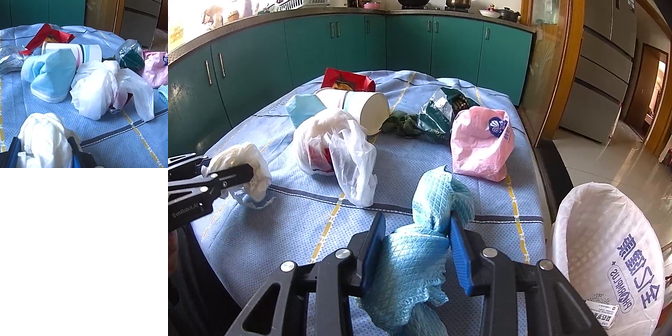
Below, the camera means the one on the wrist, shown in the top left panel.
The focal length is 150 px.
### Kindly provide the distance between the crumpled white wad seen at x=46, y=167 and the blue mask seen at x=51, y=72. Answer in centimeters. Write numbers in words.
Eleven centimetres

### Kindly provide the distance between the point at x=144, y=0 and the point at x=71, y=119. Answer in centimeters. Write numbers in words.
Two hundred three centimetres

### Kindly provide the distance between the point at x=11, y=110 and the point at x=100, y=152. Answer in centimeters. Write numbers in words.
Twelve centimetres

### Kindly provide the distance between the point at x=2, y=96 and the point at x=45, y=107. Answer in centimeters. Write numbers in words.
Six centimetres

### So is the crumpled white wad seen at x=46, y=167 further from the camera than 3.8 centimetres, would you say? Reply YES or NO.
YES

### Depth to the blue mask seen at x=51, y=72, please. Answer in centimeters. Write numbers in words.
Seventeen centimetres

